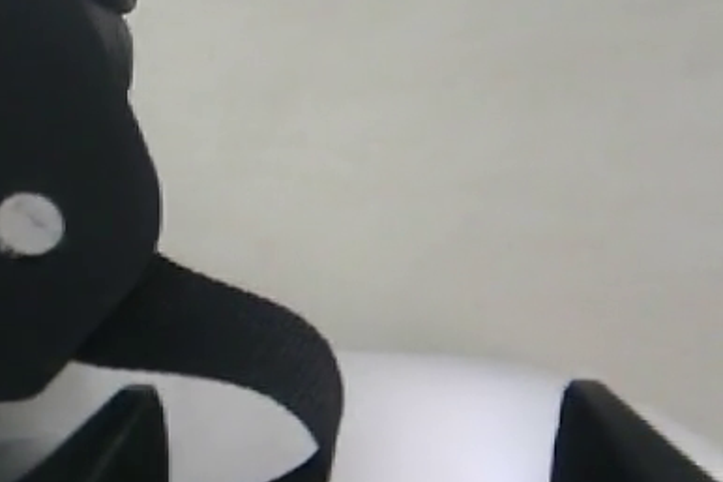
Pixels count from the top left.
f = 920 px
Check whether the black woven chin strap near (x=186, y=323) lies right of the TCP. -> No.
